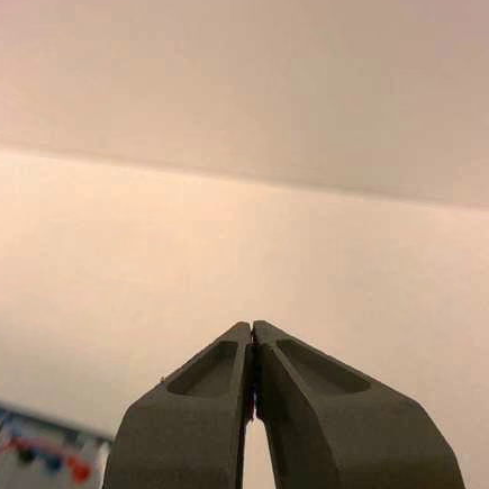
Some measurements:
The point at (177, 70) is 151 mm above the table.
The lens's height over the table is 457 mm.
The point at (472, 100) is 151 mm above the table.
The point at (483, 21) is 235 mm above the table.
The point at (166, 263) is 0 mm above the table.
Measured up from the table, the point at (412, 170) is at 48 mm.
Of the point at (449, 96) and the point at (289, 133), the point at (289, 133) is lower.
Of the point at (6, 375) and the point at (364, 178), the point at (364, 178) is higher.
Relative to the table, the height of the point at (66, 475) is 86 mm.
